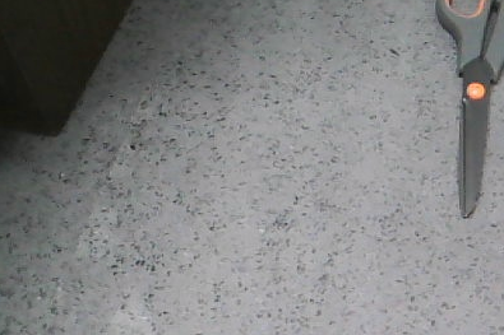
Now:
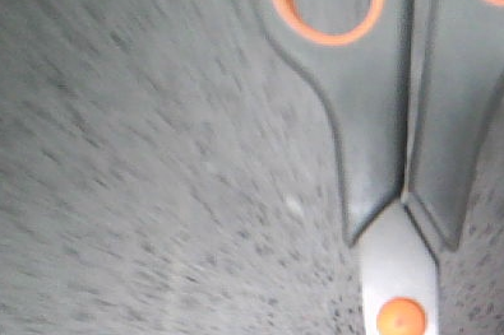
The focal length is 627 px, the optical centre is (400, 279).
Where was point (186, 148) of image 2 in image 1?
[333, 14]
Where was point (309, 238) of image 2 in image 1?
[406, 61]
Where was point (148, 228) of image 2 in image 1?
[308, 47]
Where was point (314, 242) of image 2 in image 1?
[409, 63]
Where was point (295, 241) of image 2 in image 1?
[397, 62]
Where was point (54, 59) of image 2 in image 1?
out of view
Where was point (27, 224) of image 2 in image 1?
[233, 37]
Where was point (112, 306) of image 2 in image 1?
[283, 80]
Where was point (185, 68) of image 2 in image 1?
out of view
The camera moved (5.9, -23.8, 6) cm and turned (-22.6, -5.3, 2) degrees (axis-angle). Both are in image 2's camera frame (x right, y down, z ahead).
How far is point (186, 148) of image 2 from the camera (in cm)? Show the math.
In image 1: (333, 14)
Lens distortion: small
With the camera's turn undone = (333, 14) rotated by (22.6, 5.3, -2) degrees = (363, -353)
Shift in y = -353 - 148 = -501 px
Pixels from centre = -353 - 279 = -632 px
Depth = (focal length * move down - pixels from centre * move ahead) / shift = (627 * (-23.8) - (-632) * 6) / (-501) = (-14922.6 - (-3792)) / (-501) = -11130.6 / (-501) = 22.2 cm
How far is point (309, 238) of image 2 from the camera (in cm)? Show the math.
In image 1: (406, 61)
Lens distortion: small
With the camera's turn undone = (406, 61) rotated by (22.6, 5.3, -2) degrees = (460, -285)
Shift in y = -285 - 238 = -523 px
Pixels from centre = -285 - 279 = -564 px
Depth = (focal length * move down - pixels from centre * move ahead) / shift = (627 * (-23.8) - (-564) * 6) / (-523) = (-14922.6 - (-3384)) / (-523) = -11538.6 / (-523) = 22.1 cm
